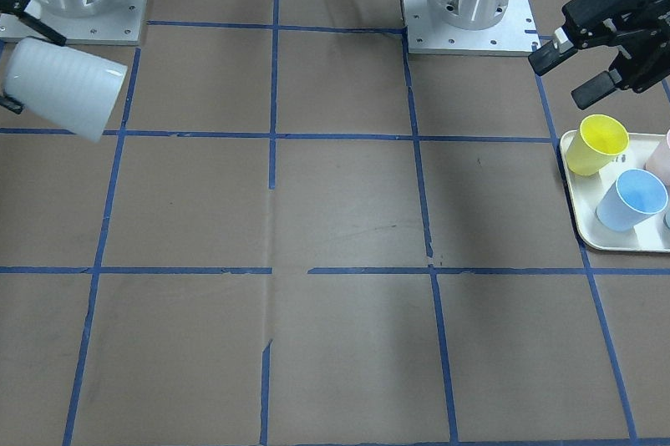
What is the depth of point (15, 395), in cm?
74.8
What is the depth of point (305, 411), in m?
0.758
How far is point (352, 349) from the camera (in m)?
0.801
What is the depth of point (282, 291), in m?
0.833
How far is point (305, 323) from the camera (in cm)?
81.4
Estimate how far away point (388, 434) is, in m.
0.747
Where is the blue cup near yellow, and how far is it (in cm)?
(636, 194), 89.8 cm
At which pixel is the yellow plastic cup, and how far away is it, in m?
(598, 140), 0.946 m
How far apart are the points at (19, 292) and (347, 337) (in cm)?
46.5
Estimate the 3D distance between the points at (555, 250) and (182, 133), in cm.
62.2
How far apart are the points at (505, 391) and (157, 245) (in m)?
0.531
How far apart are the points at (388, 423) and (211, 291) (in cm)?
30.0
